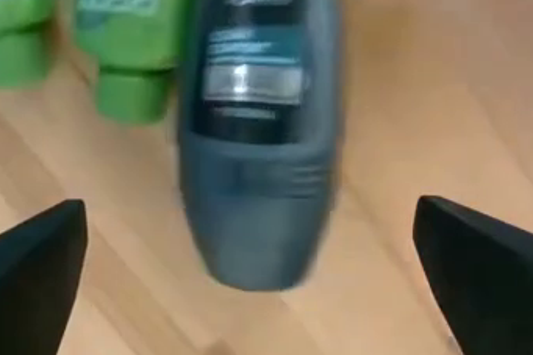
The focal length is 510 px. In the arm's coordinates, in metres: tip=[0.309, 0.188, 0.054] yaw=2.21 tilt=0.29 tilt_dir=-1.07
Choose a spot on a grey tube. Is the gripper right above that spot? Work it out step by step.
Grey tube: at (257, 82)
Spot straight below the gripper: (284, 186)
Error right in the image ~ -0.008 m
Error up in the image ~ 0.026 m
Image right, in the arm's axes = (cos(yaw), sin(yaw)) = (cos(2.21), sin(2.21)) = (-0.597, 0.803)
Image up, in the arm's axes = (-sin(yaw), cos(yaw)) = (-0.803, -0.597)
Move = error right * image right + error up * image up = -0.008 * (-0.597, 0.803) + 0.026 * (-0.803, -0.597) = (-0.016, -0.022) m
New position = tip + move = (0.309, 0.188) + (-0.016, -0.022) = (0.293, 0.166) m
Distance to move = sqrt((-0.016)**2 + (-0.022)**2) = 0.027 m
Lined up (within 0.02 m)? 0.027 >= 0.02, so no
